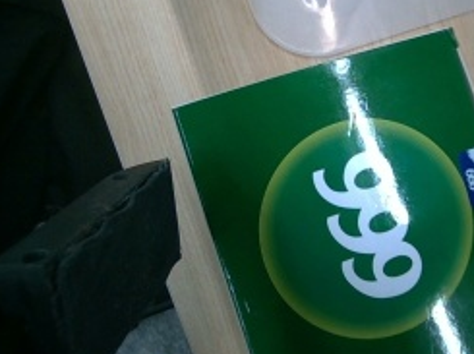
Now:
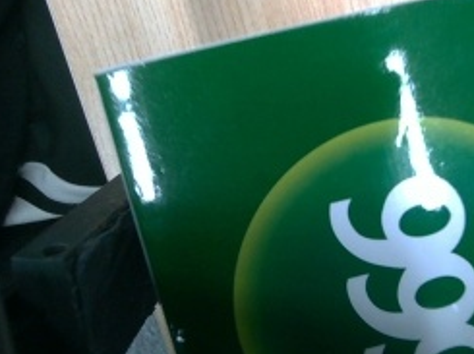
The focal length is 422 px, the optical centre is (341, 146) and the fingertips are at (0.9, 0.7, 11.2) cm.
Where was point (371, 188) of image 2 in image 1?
[336, 161]
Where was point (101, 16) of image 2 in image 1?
[132, 85]
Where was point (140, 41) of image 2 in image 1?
[161, 102]
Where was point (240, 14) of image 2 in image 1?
[236, 76]
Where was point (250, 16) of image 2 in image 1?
[243, 77]
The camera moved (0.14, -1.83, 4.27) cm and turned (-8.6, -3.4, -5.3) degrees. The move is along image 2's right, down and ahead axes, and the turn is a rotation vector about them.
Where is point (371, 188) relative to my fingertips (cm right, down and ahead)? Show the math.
Match in image 1: (336, 161)
Lens distortion: small
Without the rotation = (336, 161) rotated by (8.6, 3.4, 5.3) degrees = (363, 98)
Disparity in y = 98 - 188 = -90 px
Pixels from centre = 98 - 146 = -48 px
Depth = (focal length × move down - pixels from centre × move ahead) / disparity = (422 × (-1.83) - (-48) × 4.27) / (-90) = (-772.26 - (-204.96)) / (-90) = -567.3 / (-90) = 6.3 cm
Right of the camera = (x - centre x) × depth / focal length = (371 - 341) × 6.3 / 422 = 0.4 cm
Down from the camera = (y - centre y) × depth / focal length = (188 - 146) × 6.3 / 422 = 0.6 cm
From the fingertips = (right, down, depth) - fingertips = (0.4, 0.6, 6.3) - (0.9, 0.7, 11.2) = (-0.5, -0.1, -4.9) cm
Between the fingers? maybe
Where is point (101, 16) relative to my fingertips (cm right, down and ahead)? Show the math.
Match in image 1: (132, 85)
Lens distortion: small
Without the rotation = (132, 85) rotated by (8.6, 3.4, 5.3) degrees = (165, 3)
Disparity in x = 165 - 101 = 64 px
Pixels from centre = 165 - 341 = -176 px
Depth = (focal length × move right - pixels from centre × move ahead) / disparity = (422 × 0.14 - (-176) × 4.27) / 64 = (59.08 - (-751.52)) / 64 = 810.6 / 64 = 12.7 cm
Right of the camera = (x - centre x) × depth / focal length = (101 - 341) × 12.7 / 422 = -7.2 cm
Down from the camera = (y - centre y) × depth / focal length = (16 - 146) × 12.7 / 422 = -3.9 cm
From the fingertips = (right, down, depth) - fingertips = (-7.2, -3.9, 12.7) - (0.9, 0.7, 11.2) = (-8.1, -4.6, 1.5) cm
Between the fingers? no
